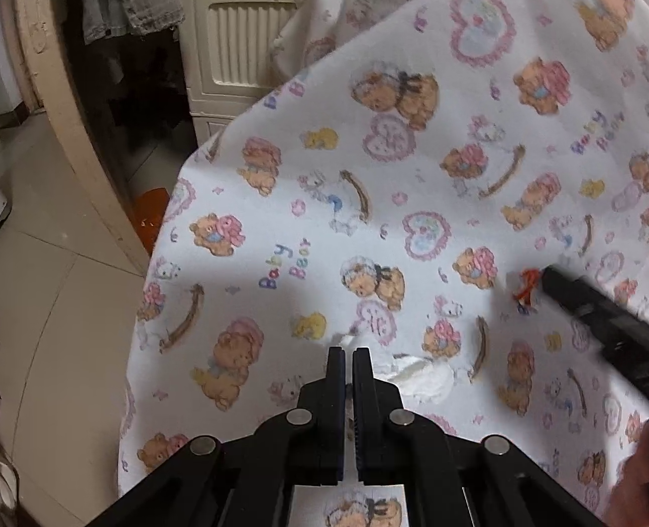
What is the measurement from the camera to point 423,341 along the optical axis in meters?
0.16

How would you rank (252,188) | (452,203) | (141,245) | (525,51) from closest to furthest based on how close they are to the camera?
(525,51) < (452,203) < (252,188) < (141,245)

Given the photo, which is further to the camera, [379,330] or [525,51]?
[379,330]

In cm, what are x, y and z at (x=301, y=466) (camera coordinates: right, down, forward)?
(-0.6, 4.9, 6.3)

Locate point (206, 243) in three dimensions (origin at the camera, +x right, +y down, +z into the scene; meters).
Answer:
(-0.070, -0.012, 0.173)

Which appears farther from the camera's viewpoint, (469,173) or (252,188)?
(252,188)

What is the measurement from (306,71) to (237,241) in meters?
0.10

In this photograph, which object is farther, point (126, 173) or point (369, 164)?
point (126, 173)

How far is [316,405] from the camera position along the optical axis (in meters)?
0.08

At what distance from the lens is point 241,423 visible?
5.08 inches

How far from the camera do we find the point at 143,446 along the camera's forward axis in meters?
0.11

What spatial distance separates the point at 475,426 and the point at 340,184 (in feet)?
0.51

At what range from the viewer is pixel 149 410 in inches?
4.85

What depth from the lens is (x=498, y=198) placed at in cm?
15.8

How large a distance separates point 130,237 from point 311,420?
0.48m

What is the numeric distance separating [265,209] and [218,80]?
0.37 metres

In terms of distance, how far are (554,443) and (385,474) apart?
157 millimetres

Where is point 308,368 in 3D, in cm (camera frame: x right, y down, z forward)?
(-0.8, 5.2, 14.7)

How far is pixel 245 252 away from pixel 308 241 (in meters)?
0.04

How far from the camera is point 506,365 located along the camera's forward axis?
15.5cm

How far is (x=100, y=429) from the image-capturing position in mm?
428

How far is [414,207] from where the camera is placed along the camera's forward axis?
0.17 meters

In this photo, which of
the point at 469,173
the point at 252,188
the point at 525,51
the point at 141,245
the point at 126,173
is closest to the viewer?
the point at 525,51
